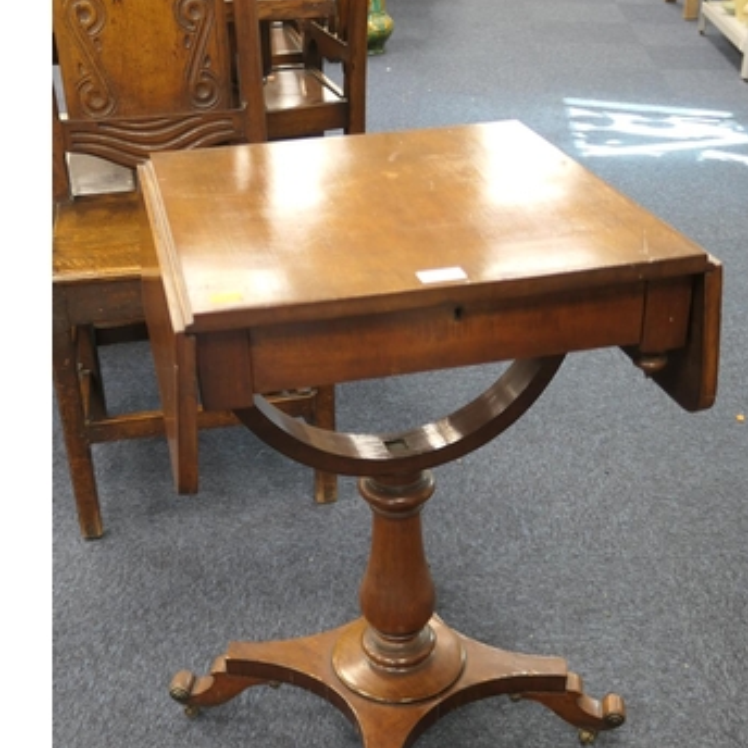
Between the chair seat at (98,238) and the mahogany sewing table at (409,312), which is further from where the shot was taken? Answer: chair seat
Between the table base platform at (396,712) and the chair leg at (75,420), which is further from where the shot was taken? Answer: chair leg
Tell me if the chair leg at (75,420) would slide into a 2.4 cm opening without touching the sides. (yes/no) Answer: No.
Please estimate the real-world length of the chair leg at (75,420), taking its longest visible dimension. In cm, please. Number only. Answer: 38.8
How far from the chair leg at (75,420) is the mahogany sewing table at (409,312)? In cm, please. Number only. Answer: 97.0
